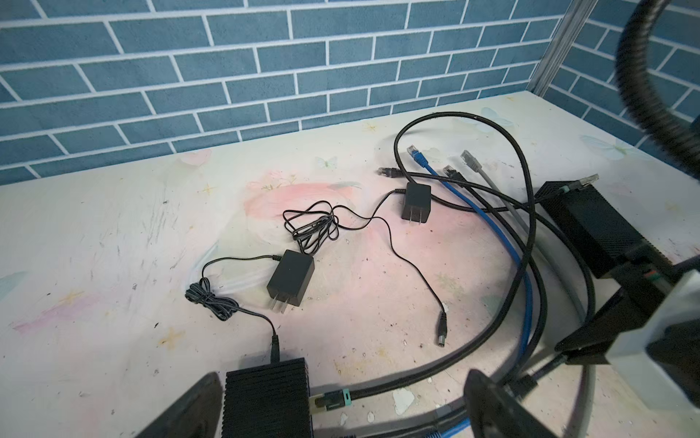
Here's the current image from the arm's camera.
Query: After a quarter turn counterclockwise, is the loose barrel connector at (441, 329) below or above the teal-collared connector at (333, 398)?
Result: above
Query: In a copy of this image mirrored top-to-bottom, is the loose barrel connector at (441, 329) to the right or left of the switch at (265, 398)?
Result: right
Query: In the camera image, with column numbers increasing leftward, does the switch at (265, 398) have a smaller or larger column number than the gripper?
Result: larger
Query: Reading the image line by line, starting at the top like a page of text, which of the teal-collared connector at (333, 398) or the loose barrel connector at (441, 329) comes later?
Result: the teal-collared connector
